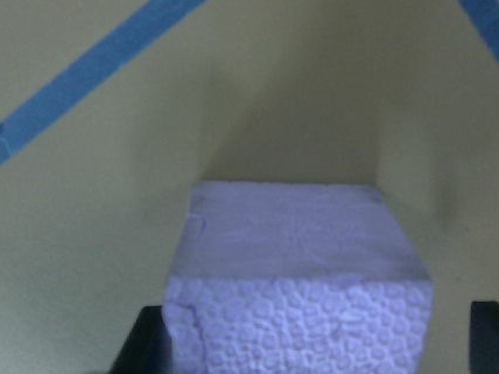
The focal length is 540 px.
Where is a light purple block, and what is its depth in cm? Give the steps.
Pixel: (299, 294)
Edges: (167, 293), (431, 293)
Apparent span = 431 - 167 = 264 px
True span ≈ 5.8 cm
Distance from the camera = focal length · true span / apparent span = 540 · 5.8 / 264 = 11.9 cm
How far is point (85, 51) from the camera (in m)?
0.163
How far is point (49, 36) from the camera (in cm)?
16.2
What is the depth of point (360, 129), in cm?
17.3
